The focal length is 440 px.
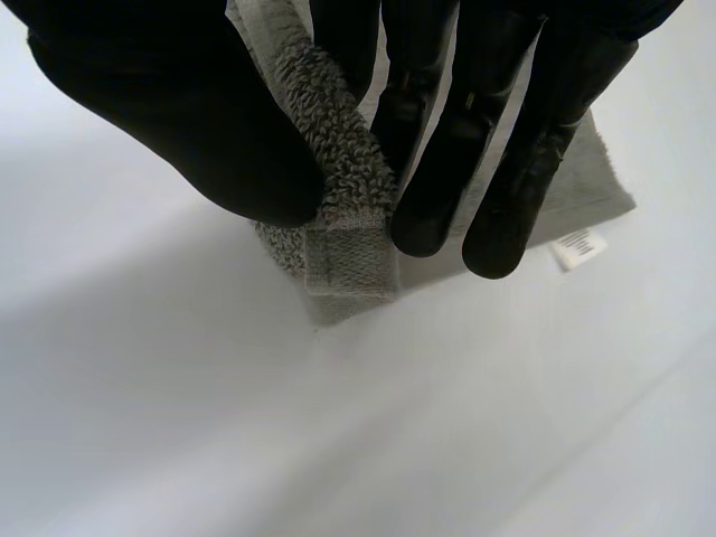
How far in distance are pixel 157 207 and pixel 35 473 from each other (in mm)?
168

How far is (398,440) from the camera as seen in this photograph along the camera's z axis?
0.300m

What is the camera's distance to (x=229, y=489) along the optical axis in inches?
10.68

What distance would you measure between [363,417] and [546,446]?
0.146m

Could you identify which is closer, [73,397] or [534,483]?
[73,397]

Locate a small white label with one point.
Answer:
(577,247)

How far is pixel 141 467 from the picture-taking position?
0.261 m

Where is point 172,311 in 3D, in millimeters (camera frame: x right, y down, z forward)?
(-113, 29, 275)

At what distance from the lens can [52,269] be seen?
0.261 metres

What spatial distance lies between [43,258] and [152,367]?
0.300ft

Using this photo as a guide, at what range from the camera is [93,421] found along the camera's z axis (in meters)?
0.257

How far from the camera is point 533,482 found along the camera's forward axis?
1.060ft

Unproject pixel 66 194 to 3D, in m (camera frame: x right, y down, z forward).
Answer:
(-0.177, -0.044, 0.269)

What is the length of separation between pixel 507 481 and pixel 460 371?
88mm

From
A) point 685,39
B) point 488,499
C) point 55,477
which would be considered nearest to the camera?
point 55,477

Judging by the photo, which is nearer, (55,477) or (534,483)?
(55,477)

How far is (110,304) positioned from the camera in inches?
10.50

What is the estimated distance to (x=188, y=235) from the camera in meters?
0.282
